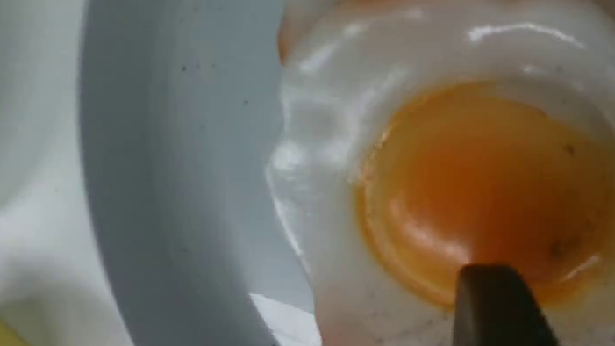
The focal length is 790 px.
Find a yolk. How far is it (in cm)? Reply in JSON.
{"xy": [489, 187], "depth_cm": 12.3}
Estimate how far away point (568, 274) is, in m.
0.124
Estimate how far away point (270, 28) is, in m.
0.159
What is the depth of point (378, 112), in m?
0.134
